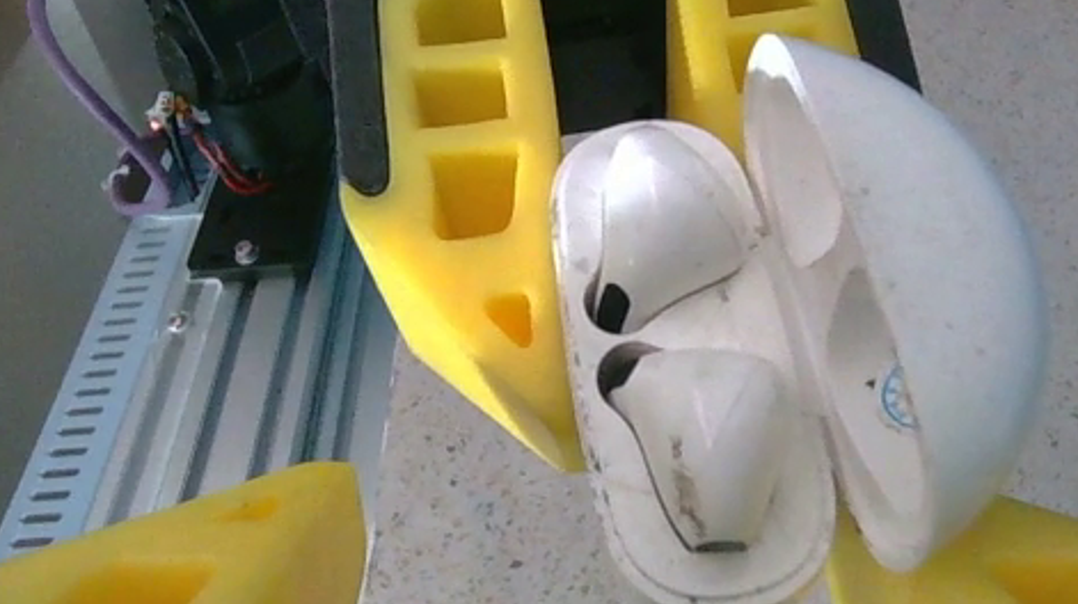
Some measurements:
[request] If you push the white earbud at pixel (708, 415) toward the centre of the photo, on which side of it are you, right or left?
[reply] Right.
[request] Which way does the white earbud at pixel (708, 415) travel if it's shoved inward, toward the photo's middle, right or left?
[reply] Left.
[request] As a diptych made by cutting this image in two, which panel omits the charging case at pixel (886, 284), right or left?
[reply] Left.
